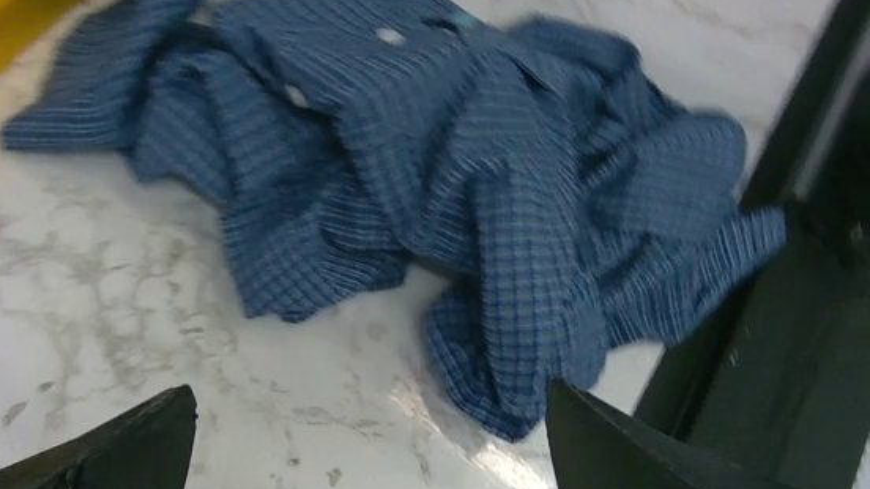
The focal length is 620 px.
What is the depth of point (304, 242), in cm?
34.5
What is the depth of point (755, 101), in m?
0.501
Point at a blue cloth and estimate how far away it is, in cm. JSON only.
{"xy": [371, 131], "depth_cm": 31.7}
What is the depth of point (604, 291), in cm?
39.9
